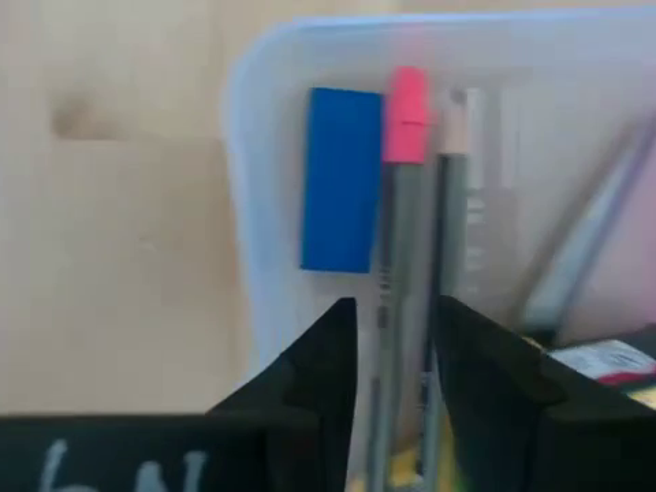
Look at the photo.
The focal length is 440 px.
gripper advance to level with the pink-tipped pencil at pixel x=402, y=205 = 1.8 cm.
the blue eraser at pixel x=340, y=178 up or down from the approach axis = Up.
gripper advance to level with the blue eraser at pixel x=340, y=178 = 2.2 cm.
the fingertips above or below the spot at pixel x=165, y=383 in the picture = Above.
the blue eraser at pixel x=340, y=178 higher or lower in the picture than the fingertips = Higher.
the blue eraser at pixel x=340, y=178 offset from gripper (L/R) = Left by 1.5 cm.
